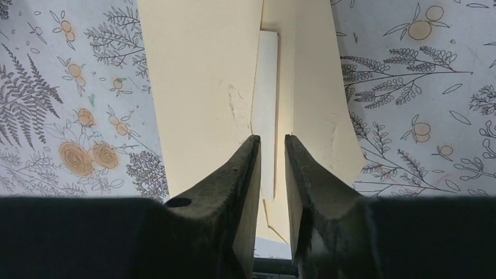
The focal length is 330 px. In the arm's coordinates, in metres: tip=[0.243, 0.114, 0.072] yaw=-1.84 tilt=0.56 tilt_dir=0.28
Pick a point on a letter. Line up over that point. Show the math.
Letter: at (266, 100)
Spot straight below the gripper: (306, 91)
Gap right in the picture ≈ -0.026 m
Gap up in the picture ≈ -0.009 m
Picture right, in the arm's axes = (cos(yaw), sin(yaw)) = (cos(-1.84), sin(-1.84)) = (-0.266, -0.964)
Picture up, in the arm's axes = (-sin(yaw), cos(yaw)) = (0.964, -0.266)
Move = gap right * picture right + gap up * picture up = -0.026 * (-0.266, -0.964) + (-0.009) * (0.964, -0.266) = (-0.002, 0.027) m
Target = tip + move = (0.243, 0.114) + (-0.002, 0.027) = (0.241, 0.141) m
Distance to move = sqrt((-0.002)^2 + 0.027^2) = 0.027 m
Lined up before the move (within 0.02 m)? 0.027 >= 0.02, so no
